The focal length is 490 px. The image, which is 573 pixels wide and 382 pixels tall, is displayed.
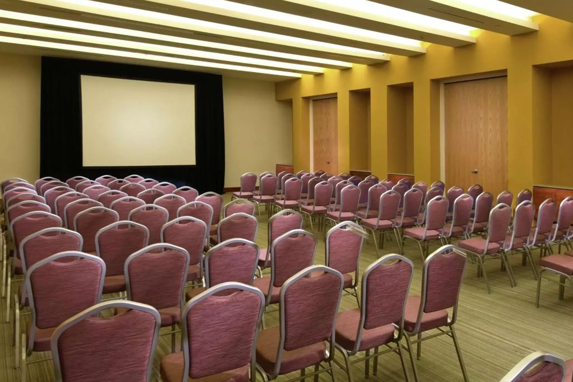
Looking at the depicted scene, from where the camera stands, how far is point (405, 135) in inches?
516

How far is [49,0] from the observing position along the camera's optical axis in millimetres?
8081

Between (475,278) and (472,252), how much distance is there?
57 cm

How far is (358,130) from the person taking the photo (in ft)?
46.5

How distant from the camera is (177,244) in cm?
475

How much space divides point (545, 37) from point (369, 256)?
5.37 meters

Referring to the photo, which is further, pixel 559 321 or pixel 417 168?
pixel 417 168

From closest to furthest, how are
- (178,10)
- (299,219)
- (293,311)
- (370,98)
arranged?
(293,311), (299,219), (178,10), (370,98)

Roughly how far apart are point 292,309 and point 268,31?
7529mm

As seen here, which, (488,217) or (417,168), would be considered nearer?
(488,217)

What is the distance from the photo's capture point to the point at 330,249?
409cm

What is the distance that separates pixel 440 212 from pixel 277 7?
13.4 ft

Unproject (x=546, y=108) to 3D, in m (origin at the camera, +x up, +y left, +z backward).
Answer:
(1.62, -5.14, -9.33)

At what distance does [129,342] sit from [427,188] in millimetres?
8606

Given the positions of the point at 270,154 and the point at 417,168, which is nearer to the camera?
the point at 417,168

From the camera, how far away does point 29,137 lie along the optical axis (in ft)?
45.7

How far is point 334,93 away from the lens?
14.5 metres

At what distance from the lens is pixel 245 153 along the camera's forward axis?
17.1 meters

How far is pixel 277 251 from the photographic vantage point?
3.87 m

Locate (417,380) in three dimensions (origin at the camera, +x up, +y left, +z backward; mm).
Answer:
(-1219, -843, -3096)

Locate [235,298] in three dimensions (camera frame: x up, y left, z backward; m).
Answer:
(-0.52, 0.24, -2.43)

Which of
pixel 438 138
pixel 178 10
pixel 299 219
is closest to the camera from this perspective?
pixel 299 219

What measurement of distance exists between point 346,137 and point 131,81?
6.37 metres
